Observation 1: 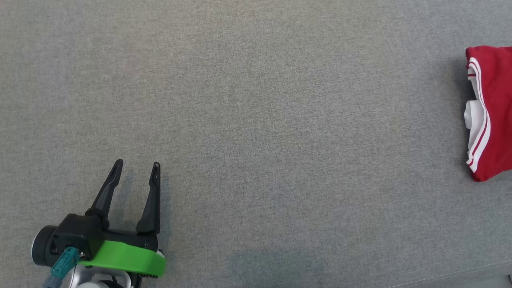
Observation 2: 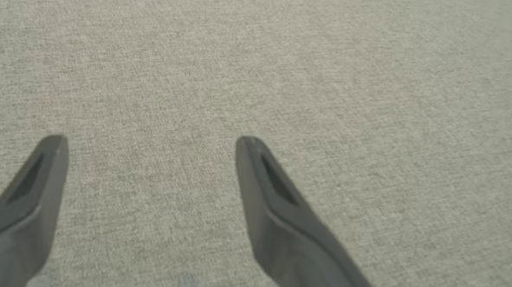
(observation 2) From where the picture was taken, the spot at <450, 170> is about 22.1 cm away.
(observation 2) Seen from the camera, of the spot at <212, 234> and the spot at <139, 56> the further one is the spot at <139, 56>.
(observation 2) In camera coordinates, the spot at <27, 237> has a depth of 7.5 cm.
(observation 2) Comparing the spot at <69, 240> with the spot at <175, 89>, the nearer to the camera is the spot at <69, 240>.
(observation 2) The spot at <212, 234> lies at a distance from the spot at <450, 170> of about 12.2 cm.
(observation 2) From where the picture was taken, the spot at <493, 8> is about 36.8 cm away.
